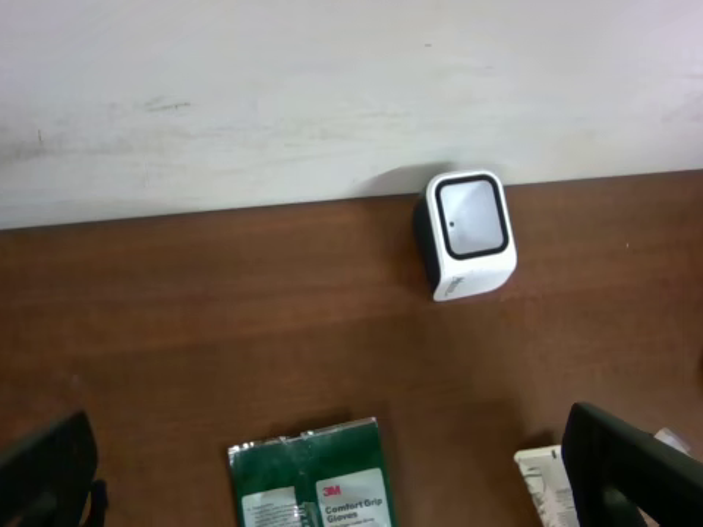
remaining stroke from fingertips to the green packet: 236mm
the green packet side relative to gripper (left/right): left
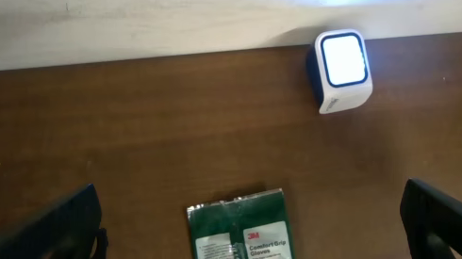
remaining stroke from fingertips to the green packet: 236mm
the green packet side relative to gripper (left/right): left
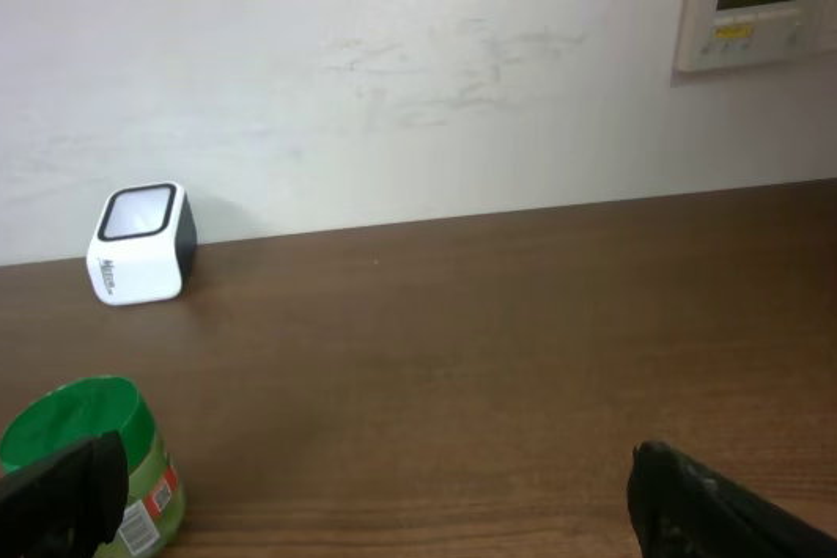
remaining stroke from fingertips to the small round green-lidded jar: 135mm
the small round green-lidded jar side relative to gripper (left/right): left
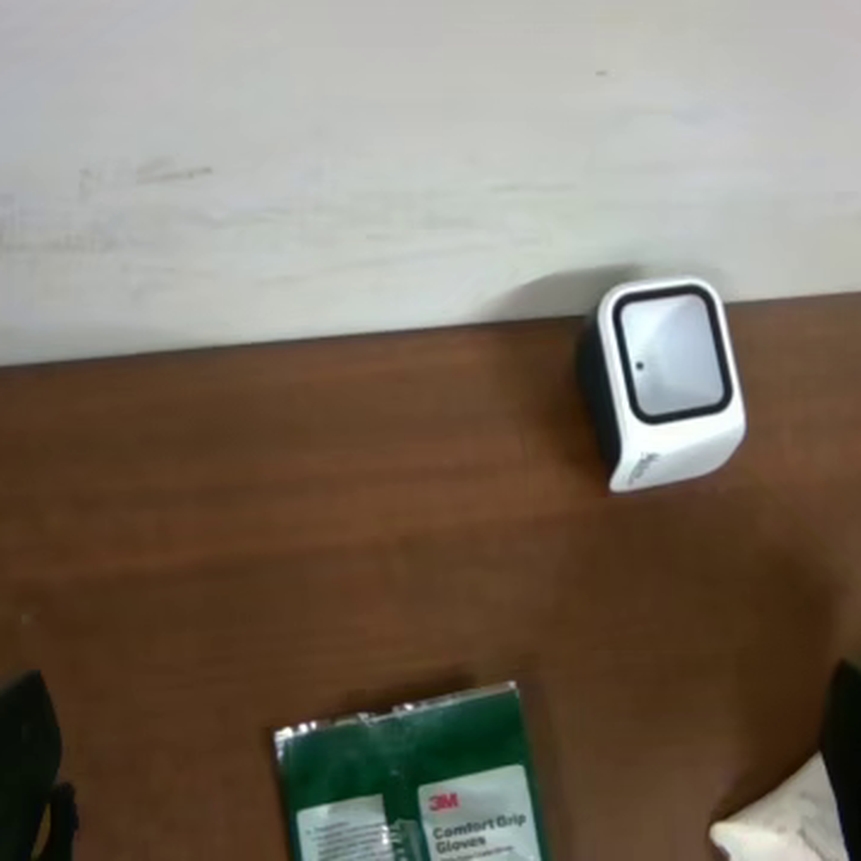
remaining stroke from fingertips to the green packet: 236mm
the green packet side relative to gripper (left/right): left
